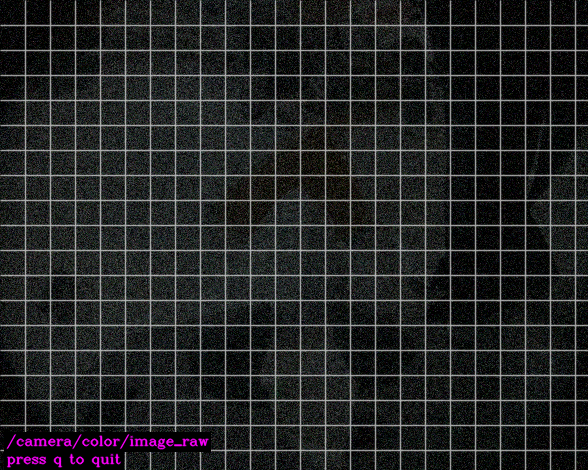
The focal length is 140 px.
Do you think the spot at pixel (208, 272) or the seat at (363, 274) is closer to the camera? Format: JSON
{"value": "seat at (363, 274)"}

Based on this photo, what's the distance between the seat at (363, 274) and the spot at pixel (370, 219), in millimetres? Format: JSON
{"value_mm": 661}

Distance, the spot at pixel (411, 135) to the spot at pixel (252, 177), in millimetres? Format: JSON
{"value_mm": 1668}

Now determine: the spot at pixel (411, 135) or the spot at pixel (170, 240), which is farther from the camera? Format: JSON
{"value": "spot at pixel (411, 135)"}

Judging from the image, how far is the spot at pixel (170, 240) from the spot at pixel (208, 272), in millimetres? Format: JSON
{"value_mm": 267}

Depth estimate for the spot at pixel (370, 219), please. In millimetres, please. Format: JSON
{"value_mm": 804}

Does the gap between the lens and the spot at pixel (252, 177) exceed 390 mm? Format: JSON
{"value": true}

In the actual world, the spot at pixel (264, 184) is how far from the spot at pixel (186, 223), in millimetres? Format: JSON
{"value_mm": 495}

